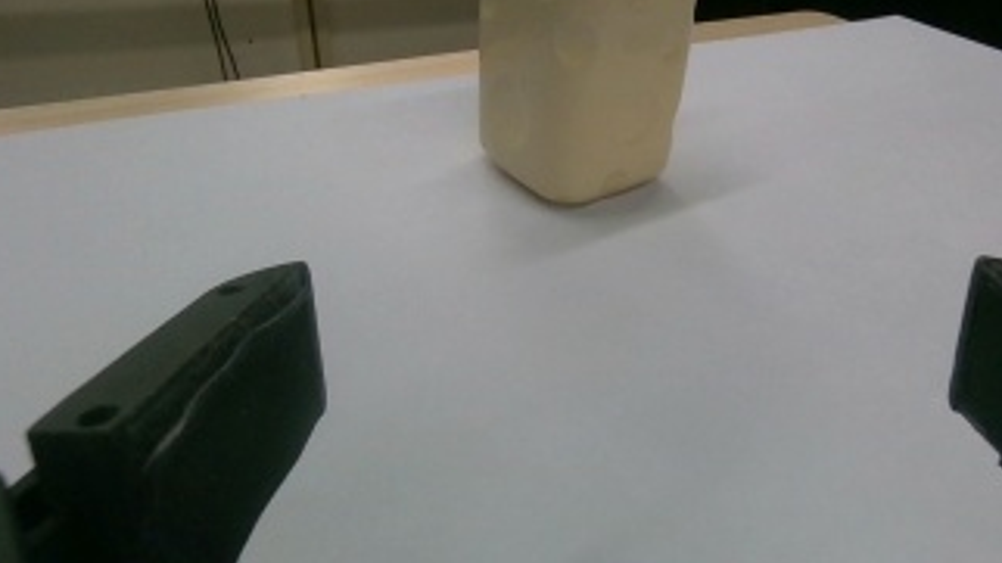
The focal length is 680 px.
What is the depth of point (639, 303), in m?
0.274
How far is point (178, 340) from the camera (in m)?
0.070
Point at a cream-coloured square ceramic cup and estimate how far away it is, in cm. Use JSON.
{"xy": [580, 35], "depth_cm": 27.6}
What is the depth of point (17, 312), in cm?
24.1
